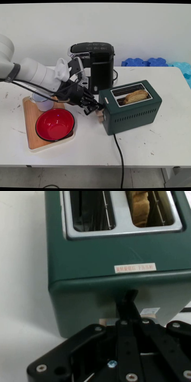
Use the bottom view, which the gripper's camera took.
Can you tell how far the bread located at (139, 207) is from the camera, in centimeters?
The bread located at (139, 207) sits about 21.2 centimeters away.

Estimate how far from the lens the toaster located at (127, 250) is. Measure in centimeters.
Maybe 18.0 centimeters.

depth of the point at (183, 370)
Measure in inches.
Approximately 3.8 inches.

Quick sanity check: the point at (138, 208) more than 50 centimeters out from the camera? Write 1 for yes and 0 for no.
0

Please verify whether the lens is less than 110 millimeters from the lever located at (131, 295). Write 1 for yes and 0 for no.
0

